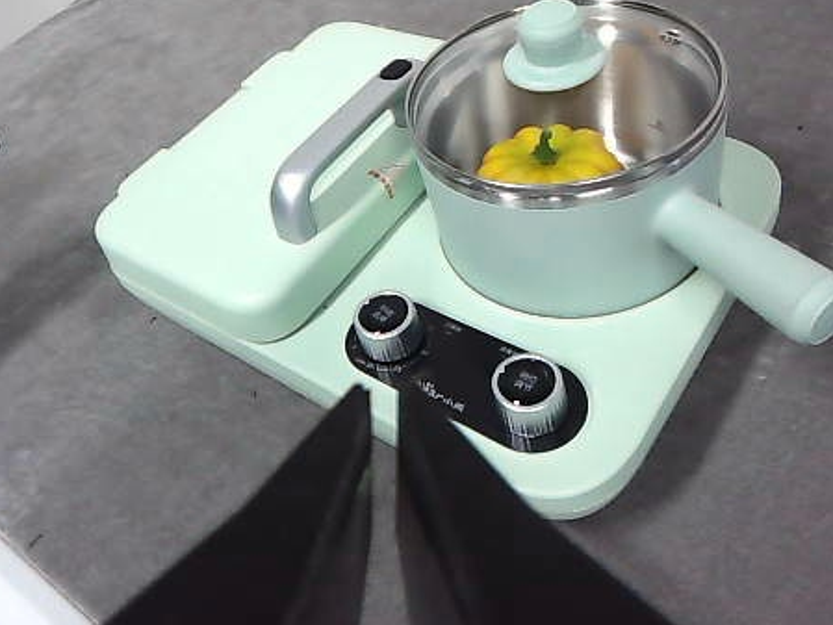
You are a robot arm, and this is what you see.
A vertical line starts at the photo's centre and slides sideways. To reach a side edge without ever crossing the lid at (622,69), which way should it slide, left or right?
(1) left
(2) right
-> (1)
Suppose the image is cut in two down the middle and only the left piece is saved. Is the lid in the saved piece?
(1) yes
(2) no
-> (2)
